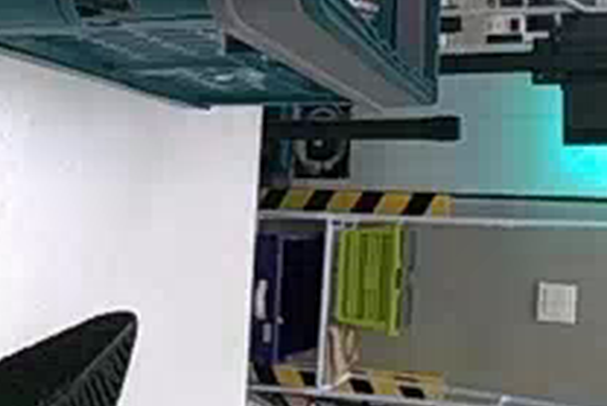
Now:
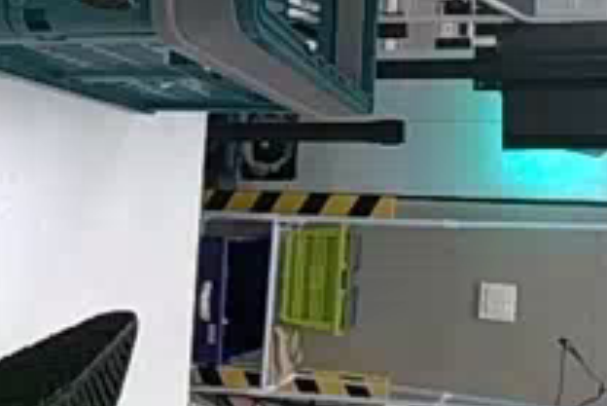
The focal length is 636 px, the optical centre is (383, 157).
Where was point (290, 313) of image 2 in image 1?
[345, 313]
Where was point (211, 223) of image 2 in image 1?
[265, 221]
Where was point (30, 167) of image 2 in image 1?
[86, 164]
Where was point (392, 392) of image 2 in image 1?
[446, 394]
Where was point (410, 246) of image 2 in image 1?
[465, 245]
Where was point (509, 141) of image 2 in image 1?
[570, 136]
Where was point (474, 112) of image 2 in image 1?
[532, 107]
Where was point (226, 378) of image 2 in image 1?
[281, 377]
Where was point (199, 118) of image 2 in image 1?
[256, 113]
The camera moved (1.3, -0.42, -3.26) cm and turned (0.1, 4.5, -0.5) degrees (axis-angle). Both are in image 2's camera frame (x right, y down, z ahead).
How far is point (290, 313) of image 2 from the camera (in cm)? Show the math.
Match in image 1: (345, 313)
Lens distortion: small
With the camera's turn undone = (345, 313) rotated by (-0.1, -4.5, 0.5) degrees = (293, 315)
Shift in x = 293 - 290 = 3 px, too small to triangulate
Depth by eye ≈ 198.1 cm
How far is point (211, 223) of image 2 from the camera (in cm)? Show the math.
Match in image 1: (265, 221)
Lens distortion: small
With the camera's turn undone = (265, 221) rotated by (-0.1, -4.5, 0.5) degrees = (212, 222)
Shift in x = 212 - 211 = 1 px, too small to triangulate
Depth by eye ≈ 231.3 cm
